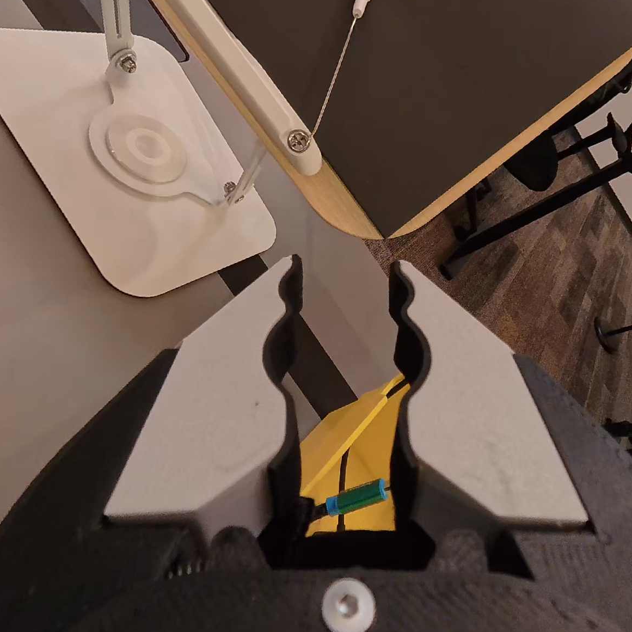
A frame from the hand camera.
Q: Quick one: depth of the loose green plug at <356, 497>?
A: 9.2 in
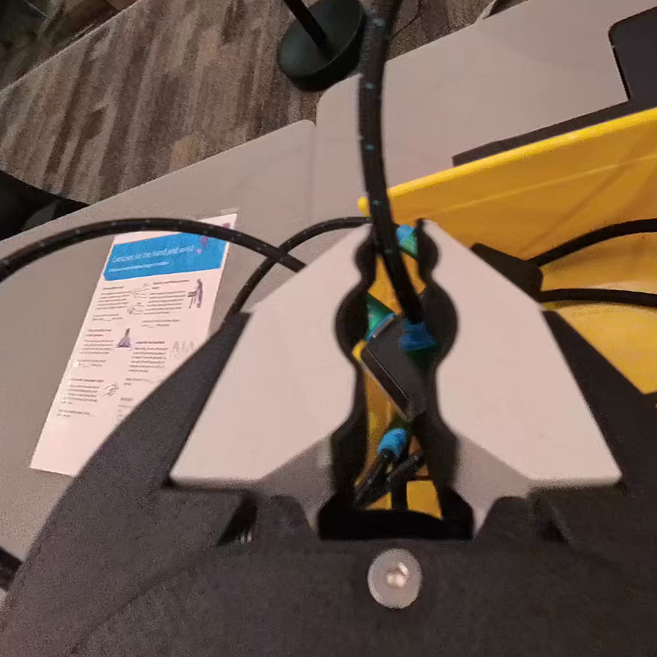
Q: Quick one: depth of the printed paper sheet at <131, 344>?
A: 20.9 in
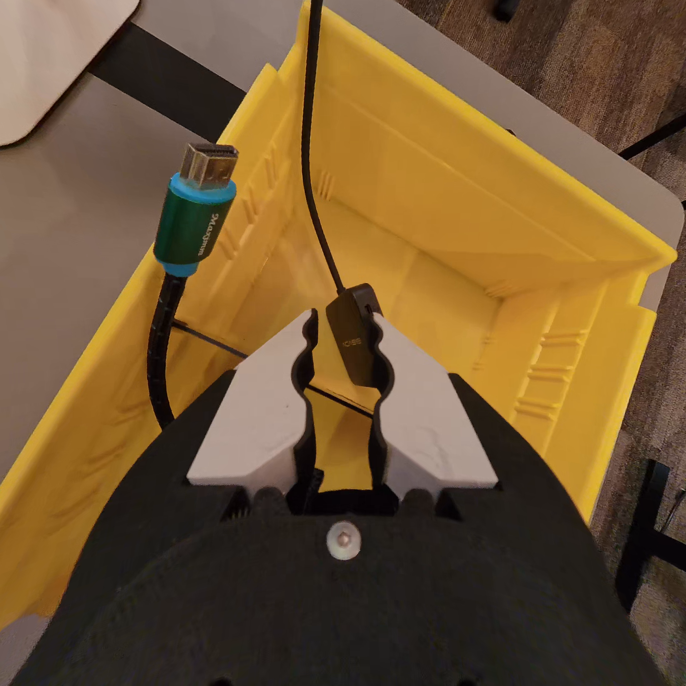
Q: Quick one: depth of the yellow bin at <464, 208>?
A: 6.8 in
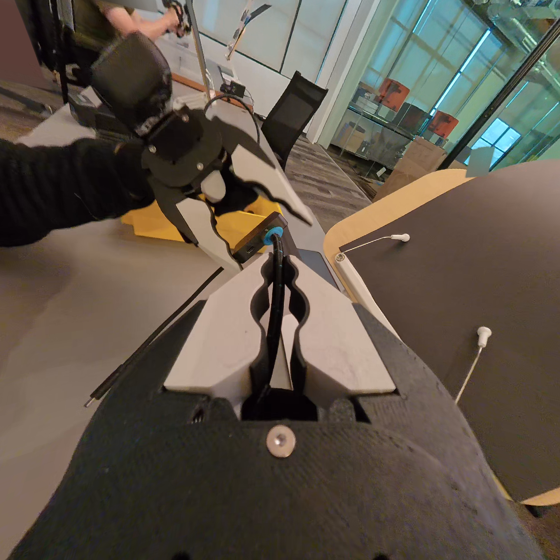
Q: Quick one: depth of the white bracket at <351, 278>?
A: 11.5 in
